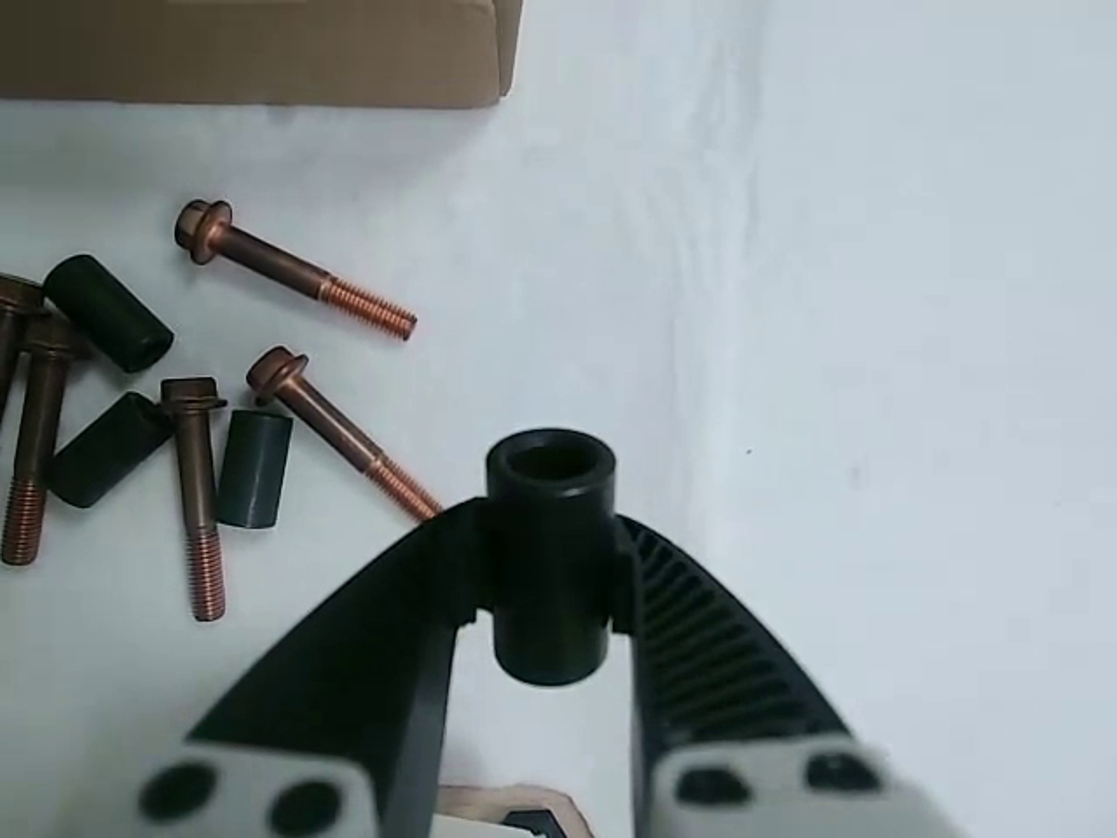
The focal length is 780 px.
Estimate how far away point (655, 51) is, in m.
0.254
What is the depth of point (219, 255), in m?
0.237
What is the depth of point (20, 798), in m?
0.240
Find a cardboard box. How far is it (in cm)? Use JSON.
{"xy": [390, 53], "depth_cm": 21.3}
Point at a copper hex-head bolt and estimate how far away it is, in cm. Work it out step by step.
Pixel: (187, 397)
Endpoints: (189, 379), (223, 611)
Size in the image = √((223 - 189)² + (611 - 379)²) = 234 px
Actual size ≈ 7.1 cm
Depth = focal length × actual size / size in the image = 780 × 7.1 / 234 = 23.7 cm
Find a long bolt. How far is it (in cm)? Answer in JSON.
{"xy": [206, 234], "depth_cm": 23.2}
